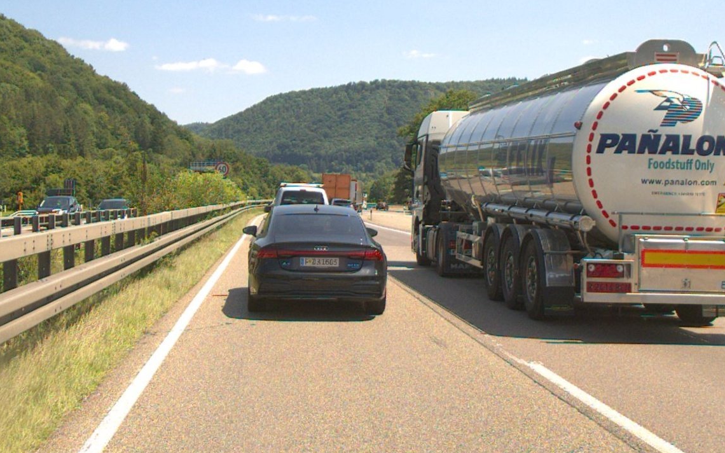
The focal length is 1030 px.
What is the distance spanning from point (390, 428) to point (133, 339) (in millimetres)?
4417

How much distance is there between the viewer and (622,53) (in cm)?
1268

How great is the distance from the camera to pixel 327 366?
367 inches

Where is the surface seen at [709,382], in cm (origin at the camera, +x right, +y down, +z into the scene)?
(295, 126, 898)

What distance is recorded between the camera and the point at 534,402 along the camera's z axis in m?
7.94

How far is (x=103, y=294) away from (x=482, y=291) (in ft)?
22.8

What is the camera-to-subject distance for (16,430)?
6172 mm

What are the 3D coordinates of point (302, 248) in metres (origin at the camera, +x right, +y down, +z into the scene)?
(-0.75, 0.26, 12.83)

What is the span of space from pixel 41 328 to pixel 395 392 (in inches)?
137

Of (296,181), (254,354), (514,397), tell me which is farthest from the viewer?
(296,181)

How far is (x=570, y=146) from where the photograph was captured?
1269 centimetres

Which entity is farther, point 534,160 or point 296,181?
point 296,181

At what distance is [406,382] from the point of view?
8602 millimetres

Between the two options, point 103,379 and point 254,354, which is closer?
point 103,379

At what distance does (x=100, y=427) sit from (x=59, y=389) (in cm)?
82

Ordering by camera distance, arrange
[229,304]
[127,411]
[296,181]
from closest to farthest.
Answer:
1. [127,411]
2. [229,304]
3. [296,181]

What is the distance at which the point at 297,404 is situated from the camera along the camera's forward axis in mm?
7653

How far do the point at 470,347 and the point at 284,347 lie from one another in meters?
1.93

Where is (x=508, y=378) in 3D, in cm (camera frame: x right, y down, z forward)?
(125, 124, 897)

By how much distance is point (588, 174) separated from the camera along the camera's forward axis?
12.1 metres

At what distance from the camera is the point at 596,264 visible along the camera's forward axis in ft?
37.7

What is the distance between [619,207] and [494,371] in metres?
3.45

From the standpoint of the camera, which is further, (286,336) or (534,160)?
(534,160)
